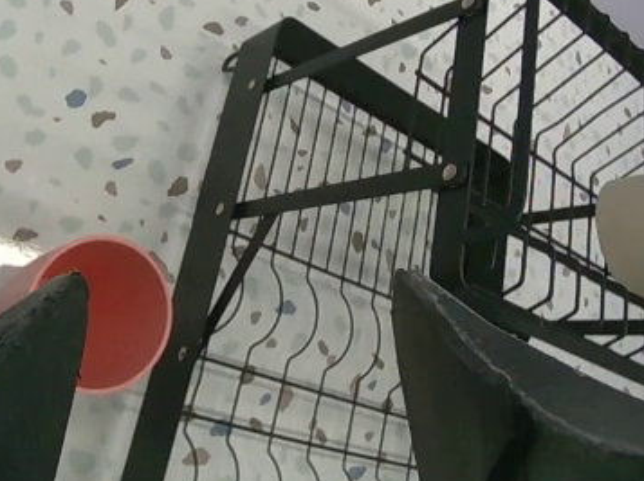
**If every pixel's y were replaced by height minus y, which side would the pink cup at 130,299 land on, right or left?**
Left

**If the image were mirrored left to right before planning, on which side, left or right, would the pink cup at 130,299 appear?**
Right

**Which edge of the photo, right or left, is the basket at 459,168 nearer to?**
Right

